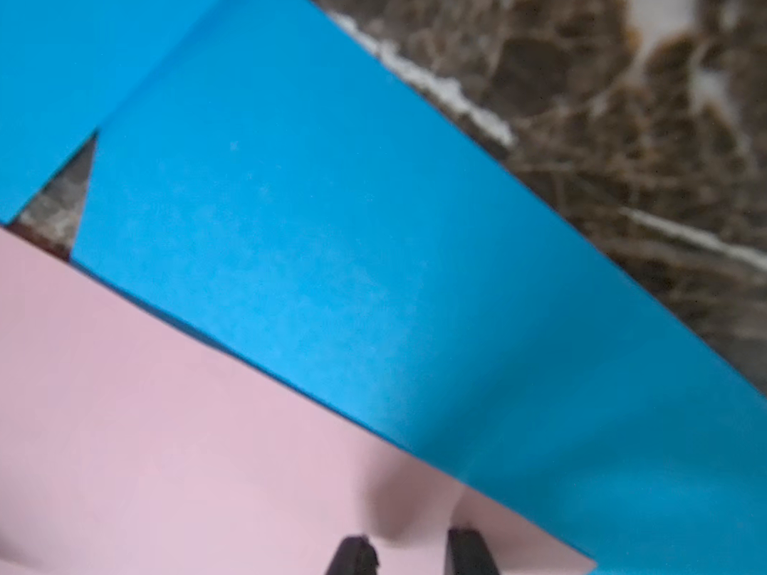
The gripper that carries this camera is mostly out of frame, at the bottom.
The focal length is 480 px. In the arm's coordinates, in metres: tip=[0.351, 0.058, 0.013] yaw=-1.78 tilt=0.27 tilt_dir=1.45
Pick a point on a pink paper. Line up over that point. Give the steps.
Pink paper: at (101, 468)
Going straight down, the gripper lands at: (415, 545)
Gap right in the image: about -0.073 m
Gap up in the image: about 0.004 m
Image right, in the arm's axes = (cos(yaw), sin(yaw)) = (cos(-1.78), sin(-1.78)) = (-0.208, -0.978)
Image up, in the arm's axes = (-sin(yaw), cos(yaw)) = (0.978, -0.208)
Move = gap right * image right + gap up * image up = -0.073 * (-0.208, -0.978) + 0.004 * (0.978, -0.208) = (0.019, 0.071) m
Goal = tip + move = (0.351, 0.058) + (0.019, 0.071) = (0.370, 0.129) m
Length of the move = sqrt(0.019^2 + 0.071^2) = 0.073 m
Lined up already (within 0.02 m)? 0.073 >= 0.02, so no
